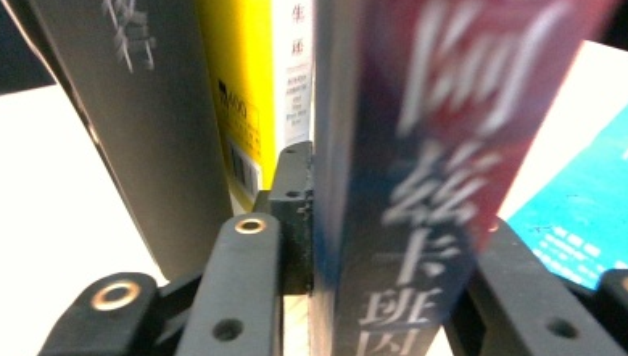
| distance from the dark grey book at pixel (158, 134) to the spot at (264, 31) (mm) | 48 |
| distance from the spot at (480, 274) to the blue book at pixel (601, 206) (mm) | 143 |
| distance from the spot at (214, 277) to the spot at (583, 78) (mm) | 439 |
